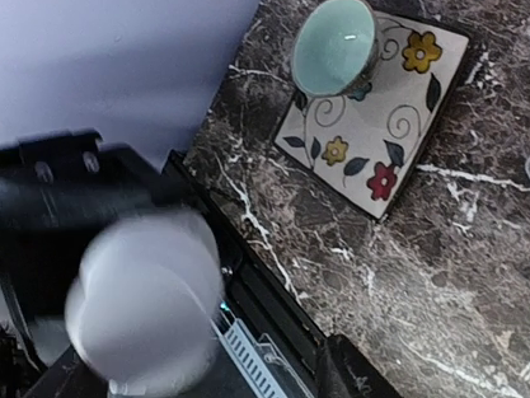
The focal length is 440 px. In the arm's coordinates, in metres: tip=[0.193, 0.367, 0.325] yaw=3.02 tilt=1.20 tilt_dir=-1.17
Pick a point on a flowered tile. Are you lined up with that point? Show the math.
Flowered tile: at (379, 130)
Spot straight below the gripper: (211, 358)
Gap right in the picture ~ -0.110 m, ignoring height (the point only appears right of the landing spot because of the viewpoint)
Gap up in the picture ~ 0.214 m
Picture right, in the arm's axes = (cos(yaw), sin(yaw)) = (cos(3.02), sin(3.02)) = (-0.993, 0.121)
Picture up, in the arm's axes = (-sin(yaw), cos(yaw)) = (-0.121, -0.993)
Move = gap right * picture right + gap up * picture up = -0.110 * (-0.993, 0.121) + 0.214 * (-0.121, -0.993) = (0.083, -0.226) m
New position = tip + move = (0.193, 0.367) + (0.083, -0.226) = (0.276, 0.141) m
Length of the move = sqrt(0.083**2 + (-0.226)**2) = 0.241 m
Lined up (within 0.02 m)? 0.241 >= 0.02, so no
